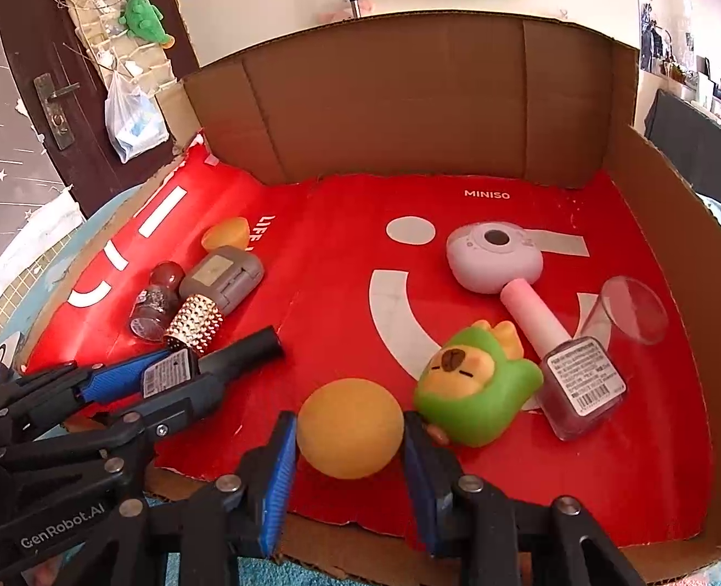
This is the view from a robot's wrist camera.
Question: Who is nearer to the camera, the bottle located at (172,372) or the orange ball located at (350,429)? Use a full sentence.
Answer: In the depth comparison of the bottle located at (172,372) and the orange ball located at (350,429), the closer one is the orange ball.

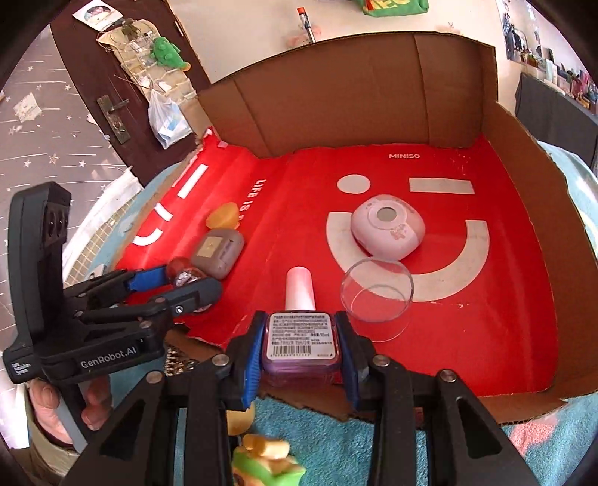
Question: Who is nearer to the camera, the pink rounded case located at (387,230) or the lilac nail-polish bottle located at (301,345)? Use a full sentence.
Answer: In the depth comparison of the pink rounded case located at (387,230) and the lilac nail-polish bottle located at (301,345), the closer one is the lilac nail-polish bottle.

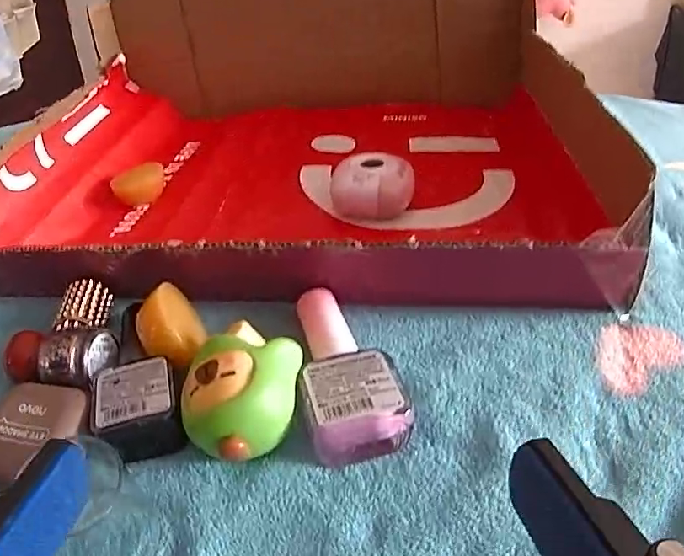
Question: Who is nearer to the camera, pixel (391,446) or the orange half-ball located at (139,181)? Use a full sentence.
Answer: In the depth comparison of pixel (391,446) and the orange half-ball located at (139,181), the closer one is pixel (391,446).

